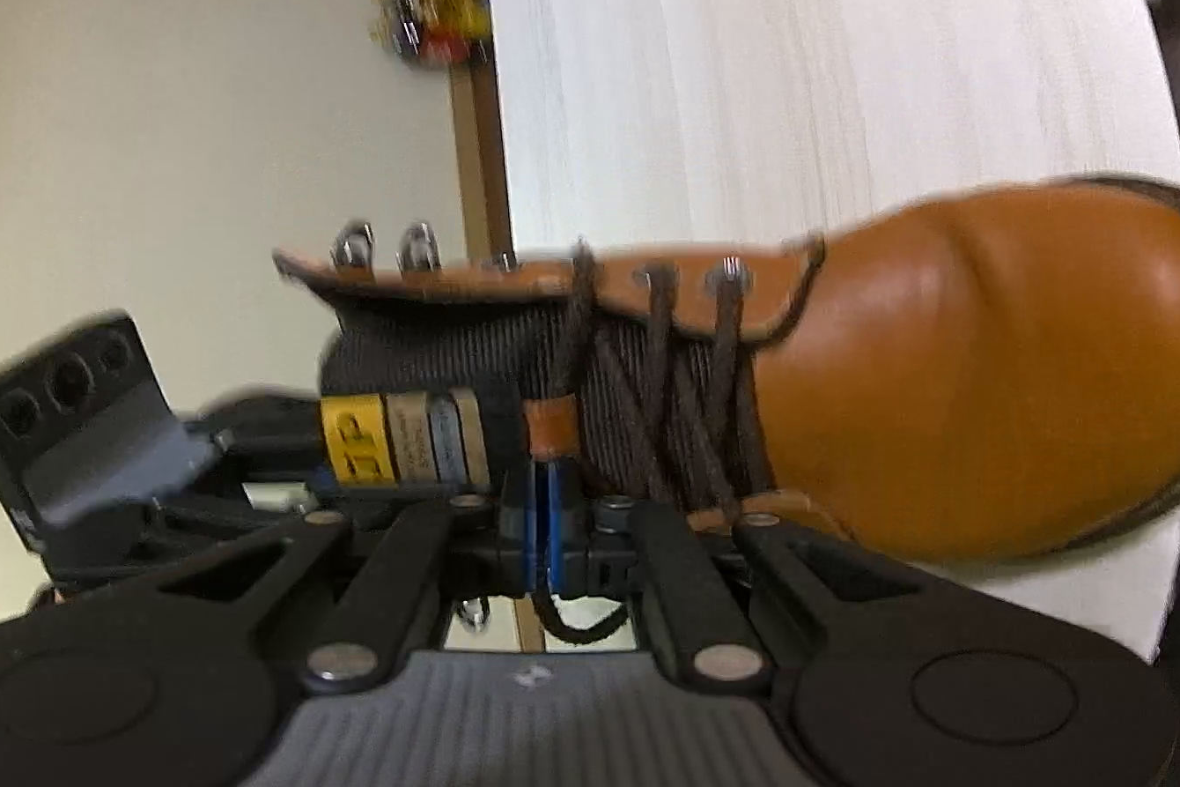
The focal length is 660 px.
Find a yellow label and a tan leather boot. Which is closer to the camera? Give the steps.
Yellow label: pixel (354, 424), depth: about 20.3 cm
Tan leather boot: pixel (999, 373), depth: about 13.4 cm
Depths: 13.4 < 20.3
Closer to the camera: tan leather boot
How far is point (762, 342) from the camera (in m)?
0.177
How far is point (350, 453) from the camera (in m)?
0.204
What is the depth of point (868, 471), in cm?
16.4
